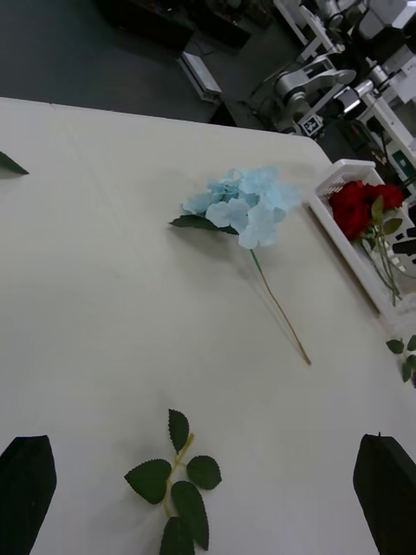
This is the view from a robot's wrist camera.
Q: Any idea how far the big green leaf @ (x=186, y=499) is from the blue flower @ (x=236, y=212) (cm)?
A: It comes to 32.1 cm.
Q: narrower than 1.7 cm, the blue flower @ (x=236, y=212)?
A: no
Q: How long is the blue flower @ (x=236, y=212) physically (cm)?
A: 5.4 cm, roughly.
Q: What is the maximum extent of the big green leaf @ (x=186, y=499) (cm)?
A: 5.9 cm.
